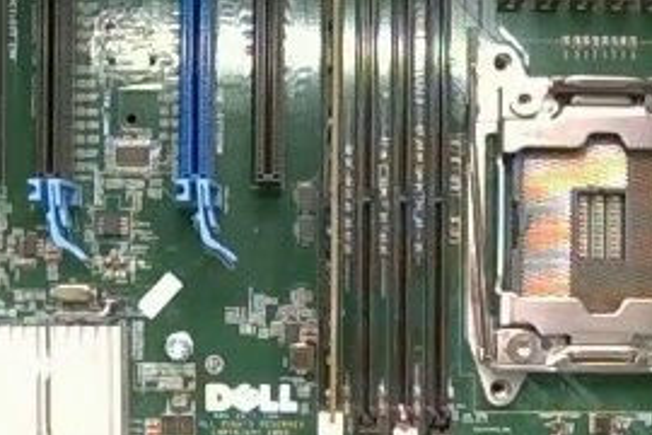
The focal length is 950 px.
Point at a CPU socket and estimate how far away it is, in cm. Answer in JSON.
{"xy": [597, 175], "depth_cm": 27.5}
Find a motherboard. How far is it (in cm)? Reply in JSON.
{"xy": [409, 252], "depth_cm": 27.4}
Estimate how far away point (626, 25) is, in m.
0.277
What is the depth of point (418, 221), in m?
0.276
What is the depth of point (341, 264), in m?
0.275
